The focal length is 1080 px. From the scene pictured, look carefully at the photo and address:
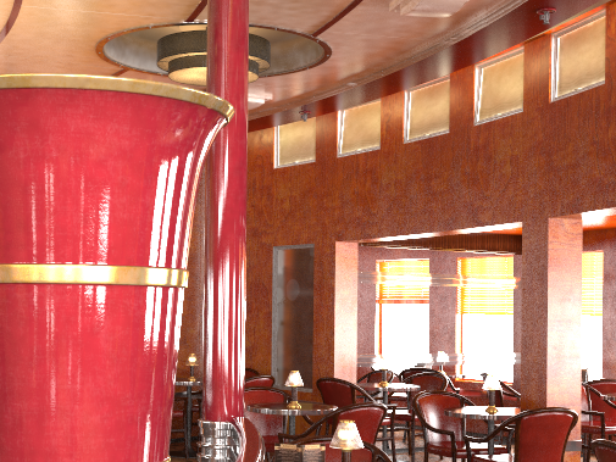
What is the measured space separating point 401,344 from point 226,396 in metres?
5.85

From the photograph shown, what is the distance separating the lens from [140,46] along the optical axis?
26.7 feet

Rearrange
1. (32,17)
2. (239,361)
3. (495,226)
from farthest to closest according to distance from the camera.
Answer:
(495,226) → (32,17) → (239,361)

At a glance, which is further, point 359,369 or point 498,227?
point 359,369

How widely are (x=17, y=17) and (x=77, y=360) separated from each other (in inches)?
235

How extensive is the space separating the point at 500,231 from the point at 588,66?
13.8 ft

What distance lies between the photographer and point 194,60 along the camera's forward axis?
291 inches

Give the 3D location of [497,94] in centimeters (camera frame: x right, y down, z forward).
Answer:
(141, -102, 836)

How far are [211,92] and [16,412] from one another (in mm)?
4211

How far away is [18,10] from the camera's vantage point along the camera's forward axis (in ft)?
21.5

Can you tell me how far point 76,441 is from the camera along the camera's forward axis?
116 centimetres

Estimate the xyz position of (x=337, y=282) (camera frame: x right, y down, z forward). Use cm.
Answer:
(27, 48, 1020)

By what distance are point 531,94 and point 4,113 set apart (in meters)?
7.04

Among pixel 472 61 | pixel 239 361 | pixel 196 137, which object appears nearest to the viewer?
pixel 196 137

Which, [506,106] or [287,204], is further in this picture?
[287,204]

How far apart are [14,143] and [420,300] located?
9.99 m

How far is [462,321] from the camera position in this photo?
37.2 ft

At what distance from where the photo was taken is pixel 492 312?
1160cm

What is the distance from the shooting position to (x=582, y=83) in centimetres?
734

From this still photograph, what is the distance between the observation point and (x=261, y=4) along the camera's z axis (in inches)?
256

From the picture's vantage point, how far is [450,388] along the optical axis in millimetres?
11188

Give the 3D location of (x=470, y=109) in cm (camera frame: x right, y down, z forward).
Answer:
(125, -94, 862)

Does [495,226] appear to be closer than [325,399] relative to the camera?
Yes
